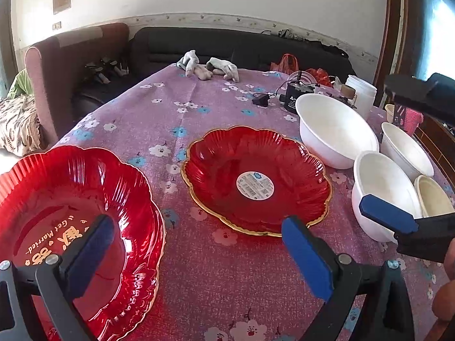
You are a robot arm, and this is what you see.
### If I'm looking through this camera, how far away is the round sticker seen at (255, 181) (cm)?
21.9 cm, roughly.

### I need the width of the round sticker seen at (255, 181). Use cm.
Maybe 4.4 cm.

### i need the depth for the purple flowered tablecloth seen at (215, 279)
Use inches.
5.2 in or so.

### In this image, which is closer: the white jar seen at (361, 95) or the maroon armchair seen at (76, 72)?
Going with the white jar.

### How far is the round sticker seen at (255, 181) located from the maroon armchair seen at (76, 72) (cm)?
Just about 130.1 cm.

